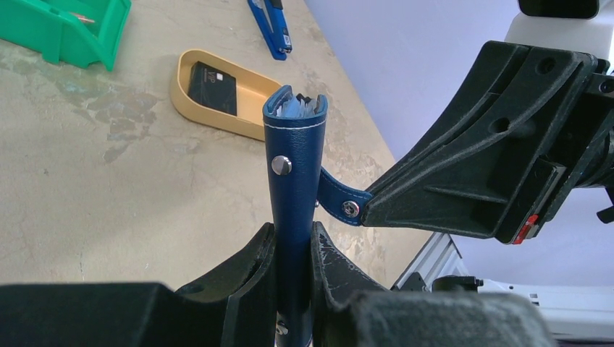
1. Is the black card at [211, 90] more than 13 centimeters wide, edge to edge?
No.
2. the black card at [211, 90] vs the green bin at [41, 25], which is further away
black card
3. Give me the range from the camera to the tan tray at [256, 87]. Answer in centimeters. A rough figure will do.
52
